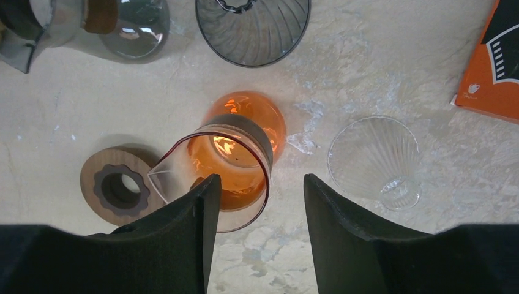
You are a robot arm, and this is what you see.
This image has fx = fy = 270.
Query: What's the as-the-crow-flies distance from the smoky ribbed cone at <252, 27> to the dripper at <375, 160>? No need to be exact.
Result: I'd say 0.19 meters.
Query: What's the dripper at <375, 160>'s width? No need to be exact.
Result: I'd estimate 0.10 meters.
Query: How far does the smoky ribbed cone at <252, 27> lie from the point of view of this shot? No need to be exact.
Result: That's 0.26 meters.
Query: Which is at less depth: the orange packet at <492, 61> or the dripper at <375, 160>?
Result: The orange packet is closer.
